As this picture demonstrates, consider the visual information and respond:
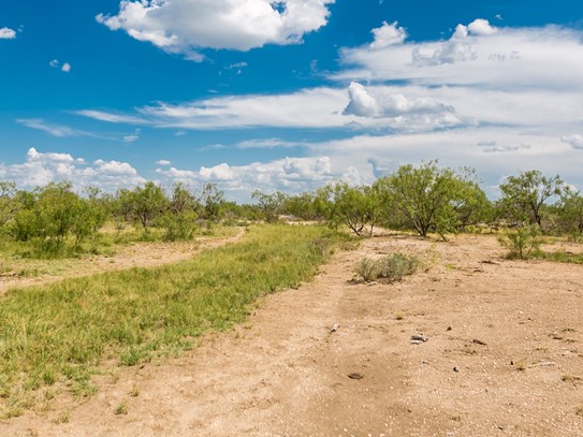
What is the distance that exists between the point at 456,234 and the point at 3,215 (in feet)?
107

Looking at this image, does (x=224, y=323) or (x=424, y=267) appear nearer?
(x=224, y=323)

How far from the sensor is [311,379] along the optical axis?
7636mm

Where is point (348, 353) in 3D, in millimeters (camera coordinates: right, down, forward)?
(1011, 2473, 8759)

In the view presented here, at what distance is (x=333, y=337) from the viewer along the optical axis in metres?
9.82

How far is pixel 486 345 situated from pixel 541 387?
1.91 m

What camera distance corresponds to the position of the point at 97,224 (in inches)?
1074

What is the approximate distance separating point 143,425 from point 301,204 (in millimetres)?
54495

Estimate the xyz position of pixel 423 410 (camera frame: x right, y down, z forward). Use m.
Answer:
(1.71, 2.52, 6.38)

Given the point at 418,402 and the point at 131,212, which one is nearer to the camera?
the point at 418,402

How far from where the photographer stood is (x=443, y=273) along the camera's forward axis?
16.8m

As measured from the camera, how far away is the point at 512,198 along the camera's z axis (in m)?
41.0

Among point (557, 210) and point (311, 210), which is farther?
point (311, 210)

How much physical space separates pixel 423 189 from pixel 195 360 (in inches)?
1143

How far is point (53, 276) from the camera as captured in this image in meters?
17.4

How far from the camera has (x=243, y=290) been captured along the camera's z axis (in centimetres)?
1370

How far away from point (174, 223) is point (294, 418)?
2918 centimetres

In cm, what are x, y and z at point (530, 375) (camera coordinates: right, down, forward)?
(355, 232, 731)

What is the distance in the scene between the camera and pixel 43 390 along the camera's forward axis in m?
7.09

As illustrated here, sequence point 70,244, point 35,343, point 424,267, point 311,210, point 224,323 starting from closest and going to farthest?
point 35,343, point 224,323, point 424,267, point 70,244, point 311,210

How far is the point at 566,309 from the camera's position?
35.5ft

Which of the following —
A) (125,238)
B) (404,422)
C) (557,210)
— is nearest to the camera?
(404,422)

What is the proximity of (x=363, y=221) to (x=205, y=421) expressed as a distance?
30.9 meters
